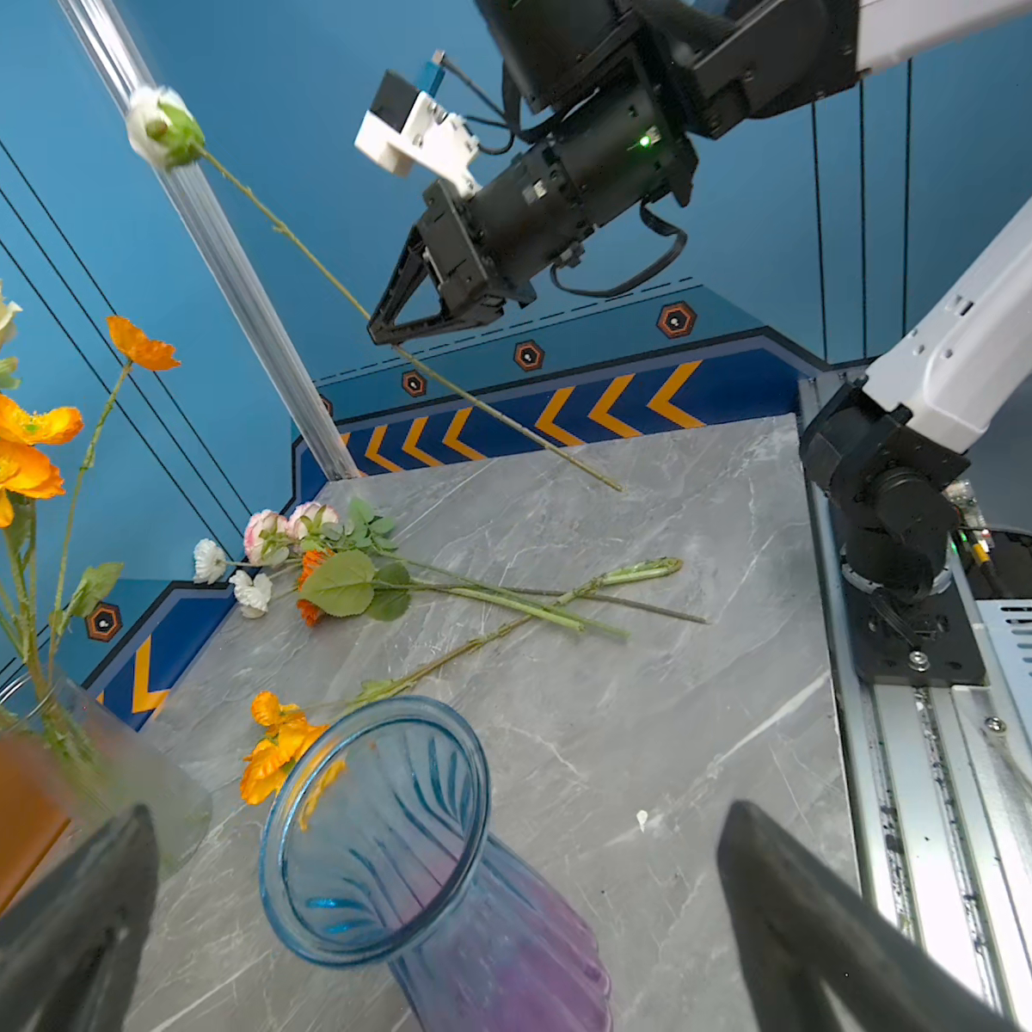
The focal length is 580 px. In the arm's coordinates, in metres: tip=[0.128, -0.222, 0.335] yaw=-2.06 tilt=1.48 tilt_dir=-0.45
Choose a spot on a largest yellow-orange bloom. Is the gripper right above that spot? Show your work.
Largest yellow-orange bloom: pixel (15, 467)
Going straight down, the gripper lands: below the picture
Gap right in the picture ≈ -0.270 m
Gap up in the picture ≈ 0.265 m
Picture right, in the arm's axes = (cos(yaw), sin(yaw)) = (cos(-2.06), sin(-2.06)) = (-0.470, -0.883)
Picture up, in the arm's axes = (-sin(yaw), cos(yaw)) = (0.883, -0.470)
Move = gap right · picture right + gap up · picture up = -0.270 · (-0.470, -0.883) + 0.265 · (0.883, -0.470) = (0.361, 0.114) m
Goal = tip + move = (0.128, -0.222) + (0.361, 0.114) = (0.489, -0.108) m
Length of the move = √(0.361² + 0.114²) = 0.379 m
Lined up (within 0.02 m)? 0.379 ≥ 0.02, so no
